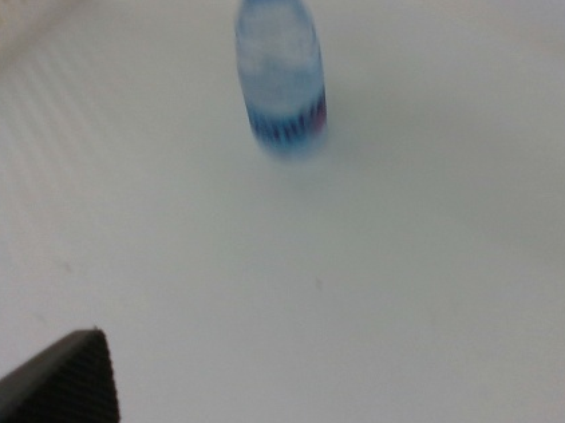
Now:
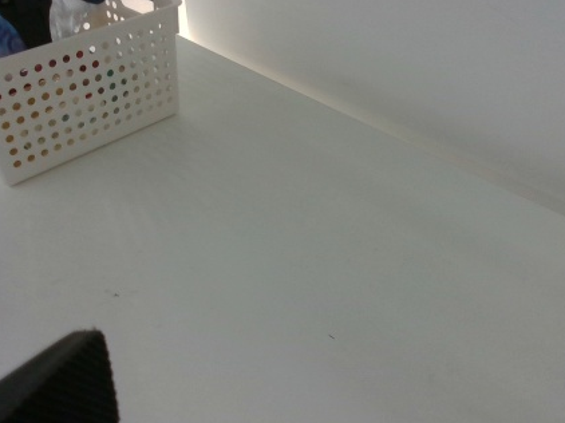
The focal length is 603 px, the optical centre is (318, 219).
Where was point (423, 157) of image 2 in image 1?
[397, 18]
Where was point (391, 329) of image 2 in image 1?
[383, 262]
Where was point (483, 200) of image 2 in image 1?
[473, 67]
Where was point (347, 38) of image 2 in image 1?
out of view
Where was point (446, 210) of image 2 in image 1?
[430, 91]
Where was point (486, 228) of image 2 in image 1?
[479, 106]
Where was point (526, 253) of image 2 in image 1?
[527, 133]
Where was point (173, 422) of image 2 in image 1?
[158, 418]
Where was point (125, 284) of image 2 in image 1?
[74, 254]
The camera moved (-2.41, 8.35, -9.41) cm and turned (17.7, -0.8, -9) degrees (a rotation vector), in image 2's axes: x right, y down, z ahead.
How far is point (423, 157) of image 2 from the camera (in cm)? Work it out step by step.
Match in image 1: (397, 18)
Lens distortion: small
Corrected for the turn = (397, 18) rotated by (-17.7, 0.8, 9) degrees = (416, 225)
Parallax in y = 225 - 157 = 68 px
Pixels from centre = 225 - 219 = 6 px
Depth = (focal length · move down - pixels from centre · move ahead) / parallax = (603 · 8.35 - 6 · (-9.41)) / 68 = (5035.05 - (-56.46)) / 68 = 5091.51 / 68 = 74.9 cm
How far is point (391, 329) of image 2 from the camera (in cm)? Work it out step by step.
Match in image 1: (383, 262)
Lens distortion: small
Corrected for the turn = (383, 262) rotated by (-17.7, 0.8, 9) degrees = (373, 471)
Parallax in y = 471 - 329 = 142 px
Pixels from centre = 471 - 219 = 252 px
Depth = (focal length · move down - pixels from centre · move ahead) / parallax = (603 · 8.35 - 252 · (-9.41)) / 142 = (5035.05 - (-2371.32)) / 142 = 7406.37 / 142 = 52.2 cm
